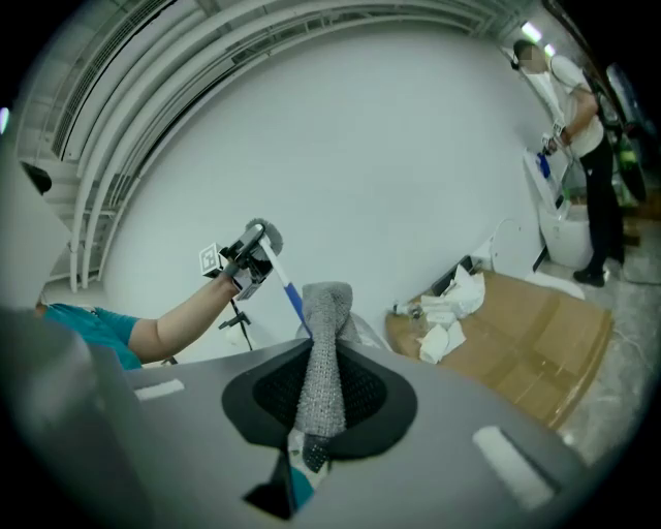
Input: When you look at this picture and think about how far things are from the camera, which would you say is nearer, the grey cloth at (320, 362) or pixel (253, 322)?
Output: the grey cloth at (320, 362)
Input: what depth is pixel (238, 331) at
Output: approx. 752 mm
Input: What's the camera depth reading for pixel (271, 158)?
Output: approx. 721 mm
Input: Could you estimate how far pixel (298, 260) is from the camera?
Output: approx. 782 mm
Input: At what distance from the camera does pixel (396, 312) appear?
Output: approx. 760 mm
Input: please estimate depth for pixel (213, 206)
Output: approx. 766 mm
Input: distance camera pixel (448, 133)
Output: approx. 654 mm
